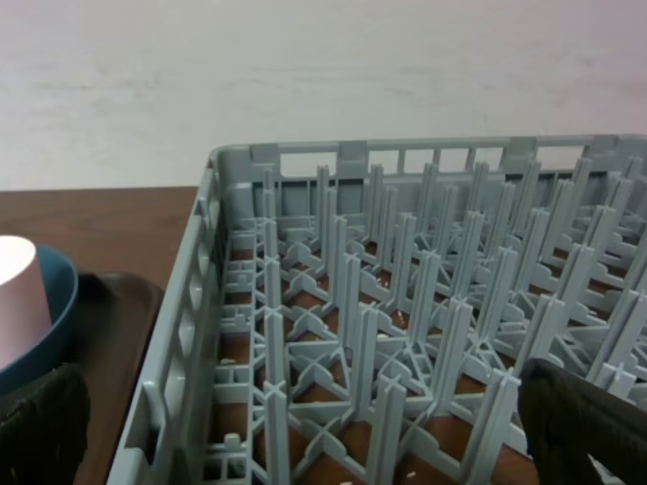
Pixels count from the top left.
- From where the camera sits, does point x=355, y=291 lie nearer than point x=643, y=85?
- yes
- Roughly how far is point x=426, y=183 from point x=47, y=313 in the actual scene (centimetres)? Tell me briefly.
- The distance of point x=426, y=183 from point x=47, y=313 is about 36.0cm.
- For this image, determine the depth of point x=426, y=183. Use centimetres. Tell me briefly.
- The camera is separated from point x=426, y=183 by 45.8cm.
- What distance separates point x=16, y=319 from point x=468, y=70 (centimetres)? Tell me briefly.
- Measured in 3D, the distance from point x=16, y=319 to point x=468, y=70 is 53.8cm.
- In this image, is point x=197, y=462 over 30cm away from the camera?
- no
- which is nearer, point x=47, y=313 or point x=468, y=70
Tell me briefly.
- Of point x=468, y=70 and point x=47, y=313, the one nearer the lens is point x=47, y=313.
- Please determine how far apart point x=643, y=85 and point x=355, y=291 are. Use centimetres. Tell me briefly.
- The segment joining point x=643, y=85 and point x=355, y=291 has a length of 52.9cm.
